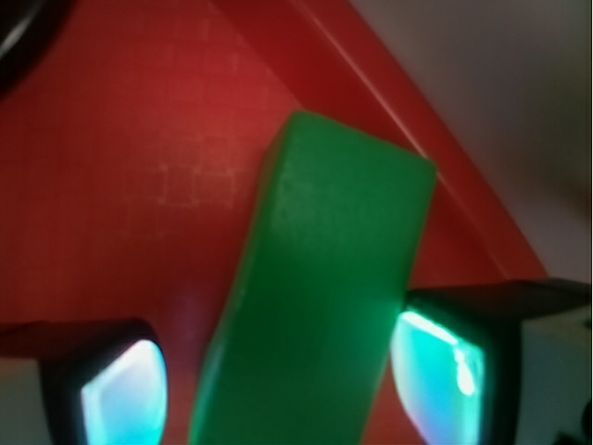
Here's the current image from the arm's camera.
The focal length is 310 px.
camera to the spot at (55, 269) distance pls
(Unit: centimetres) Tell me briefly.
8.0 centimeters or so.
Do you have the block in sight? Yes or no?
yes
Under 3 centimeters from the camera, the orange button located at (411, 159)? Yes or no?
The camera can't see the orange button from here.
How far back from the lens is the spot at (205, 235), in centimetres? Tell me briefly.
Approximately 8.7 centimeters.
